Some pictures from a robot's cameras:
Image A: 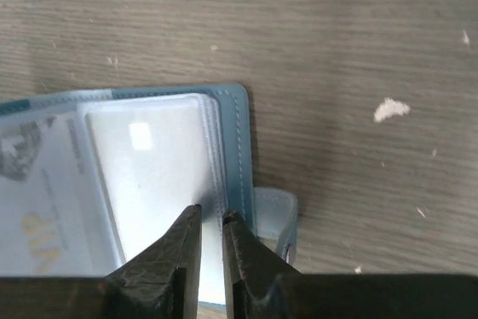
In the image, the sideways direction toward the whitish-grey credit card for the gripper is left.
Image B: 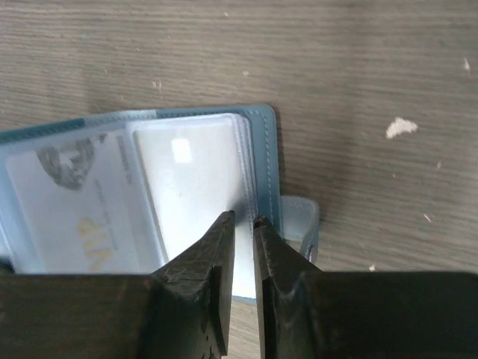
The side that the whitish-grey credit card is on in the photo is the left.
